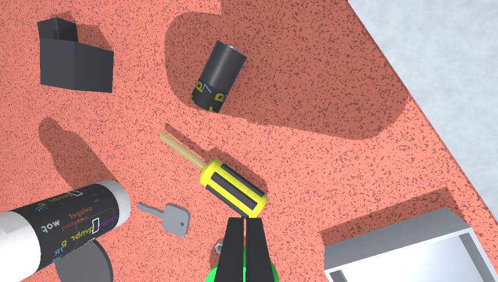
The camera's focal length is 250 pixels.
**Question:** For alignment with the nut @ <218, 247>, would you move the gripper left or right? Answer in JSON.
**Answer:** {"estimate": "left"}

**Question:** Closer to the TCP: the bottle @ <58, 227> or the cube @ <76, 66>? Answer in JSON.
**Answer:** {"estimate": "bottle"}

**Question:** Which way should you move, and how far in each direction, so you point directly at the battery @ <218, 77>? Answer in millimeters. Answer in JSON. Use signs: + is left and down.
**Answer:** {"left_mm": 21, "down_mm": -52}

